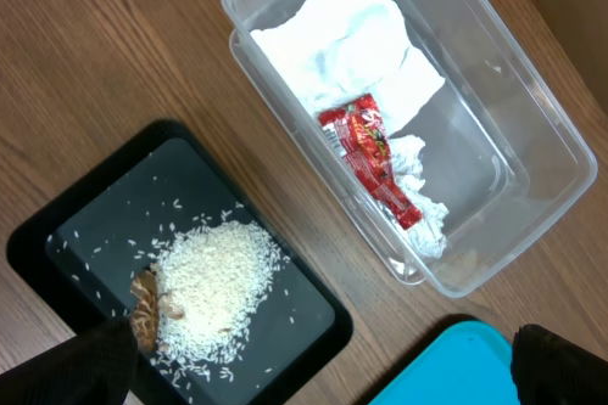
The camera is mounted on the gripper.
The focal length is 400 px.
the black tray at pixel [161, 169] left/right from fingers: 16 cm left
the small red wrapper left or right of hand: Right
jaw tips to the small red wrapper forward along the tool axis: 30 cm
